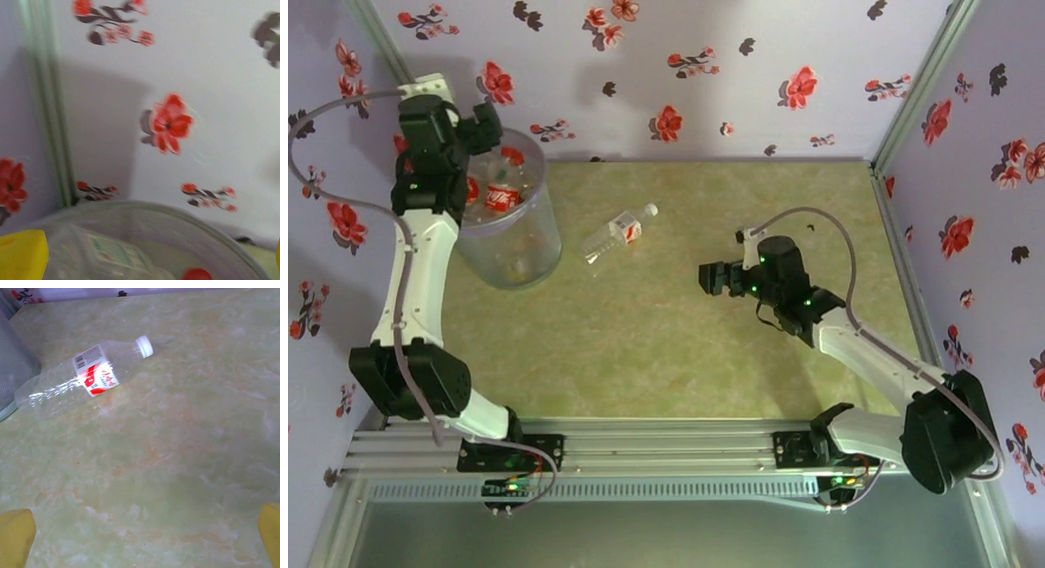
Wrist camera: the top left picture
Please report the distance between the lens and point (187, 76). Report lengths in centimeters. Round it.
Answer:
37 cm.
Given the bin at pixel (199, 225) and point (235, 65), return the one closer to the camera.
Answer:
The bin at pixel (199, 225).
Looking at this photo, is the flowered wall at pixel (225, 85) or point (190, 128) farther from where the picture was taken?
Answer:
Point (190, 128).
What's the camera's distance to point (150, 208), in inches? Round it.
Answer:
10 in.
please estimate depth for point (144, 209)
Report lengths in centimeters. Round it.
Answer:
26 cm.
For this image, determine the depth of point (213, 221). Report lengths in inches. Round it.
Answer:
21 in.
